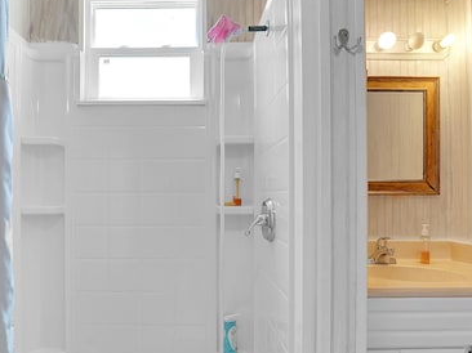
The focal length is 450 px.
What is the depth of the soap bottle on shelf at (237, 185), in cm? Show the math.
Endpoints: (237, 168), (237, 206)
Physical span ≈ 18.2 cm
Span in pixels = 206 - 168 = 38 px
Depth = focal length × physical span / span in pixels = 450 × 18.2 / 38 = 215.5 cm
